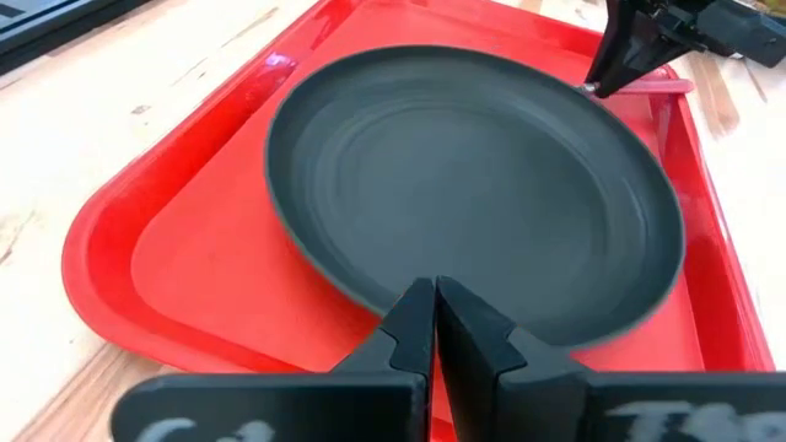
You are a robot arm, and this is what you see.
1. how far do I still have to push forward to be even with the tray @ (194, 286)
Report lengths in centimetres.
8.2 centimetres
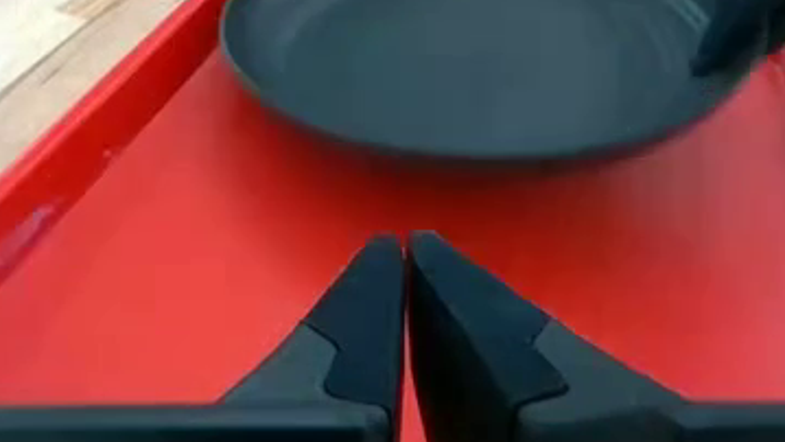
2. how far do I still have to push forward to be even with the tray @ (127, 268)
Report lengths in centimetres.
13.8 centimetres
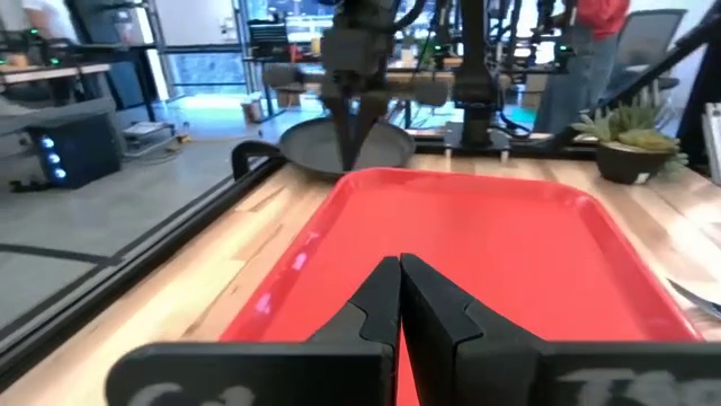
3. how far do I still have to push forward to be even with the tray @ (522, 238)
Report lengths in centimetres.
30.0 centimetres
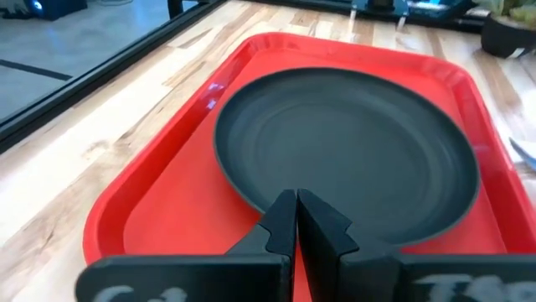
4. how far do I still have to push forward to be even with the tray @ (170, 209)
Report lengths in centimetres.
11.3 centimetres
